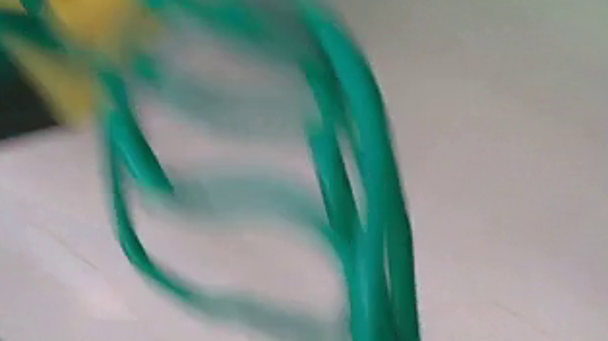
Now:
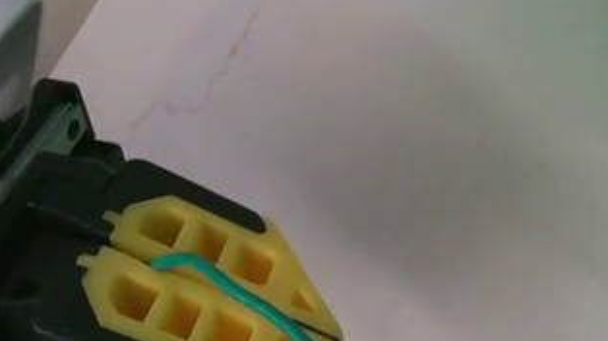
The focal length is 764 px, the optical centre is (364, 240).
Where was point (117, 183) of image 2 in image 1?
moved
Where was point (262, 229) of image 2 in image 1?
moved
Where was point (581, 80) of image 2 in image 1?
out of view
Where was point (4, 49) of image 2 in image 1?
out of view
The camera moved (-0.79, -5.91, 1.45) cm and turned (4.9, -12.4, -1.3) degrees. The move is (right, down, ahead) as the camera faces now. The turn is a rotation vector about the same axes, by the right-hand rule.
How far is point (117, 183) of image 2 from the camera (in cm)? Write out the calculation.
In image 1: it moved, so can't triangulate
Depth by eye: about 18.8 cm
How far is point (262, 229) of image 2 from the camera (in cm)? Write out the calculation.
In image 1: it moved, so can't triangulate
Depth by eye: about 19.6 cm
